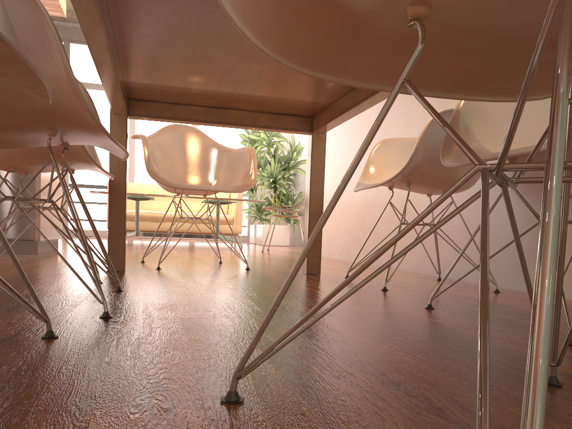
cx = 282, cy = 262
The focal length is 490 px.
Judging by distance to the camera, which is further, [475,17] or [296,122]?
[296,122]

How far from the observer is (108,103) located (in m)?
8.05

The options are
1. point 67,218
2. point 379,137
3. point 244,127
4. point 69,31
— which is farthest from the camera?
point 69,31

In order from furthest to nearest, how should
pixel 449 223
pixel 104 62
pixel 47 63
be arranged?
pixel 449 223
pixel 104 62
pixel 47 63

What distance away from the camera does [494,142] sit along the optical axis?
1.49 metres

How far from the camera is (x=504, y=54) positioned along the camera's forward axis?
1.96 feet

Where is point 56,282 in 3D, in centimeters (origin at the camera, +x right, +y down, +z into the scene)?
(-81, 7, 177)

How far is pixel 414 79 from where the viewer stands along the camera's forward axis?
65 cm

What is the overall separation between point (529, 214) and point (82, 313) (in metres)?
1.78

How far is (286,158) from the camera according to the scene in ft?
23.2

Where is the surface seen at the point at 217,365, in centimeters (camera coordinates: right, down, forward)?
(-10, 16, 77)

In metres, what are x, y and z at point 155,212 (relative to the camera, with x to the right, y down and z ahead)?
(-1.69, -0.66, 6.56)

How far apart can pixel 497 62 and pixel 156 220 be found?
6.27m

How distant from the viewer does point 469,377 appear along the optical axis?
755mm

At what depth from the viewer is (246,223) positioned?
8.75 metres

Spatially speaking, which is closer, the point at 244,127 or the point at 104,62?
the point at 104,62

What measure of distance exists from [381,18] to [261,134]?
21.7 feet

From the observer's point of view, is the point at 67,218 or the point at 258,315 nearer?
the point at 258,315

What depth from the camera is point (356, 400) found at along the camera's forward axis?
0.63m

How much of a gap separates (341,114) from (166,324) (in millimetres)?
1328

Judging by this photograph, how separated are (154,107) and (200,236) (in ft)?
12.0

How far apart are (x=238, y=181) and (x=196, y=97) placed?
25.9 inches

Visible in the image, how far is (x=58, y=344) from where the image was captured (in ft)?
2.84
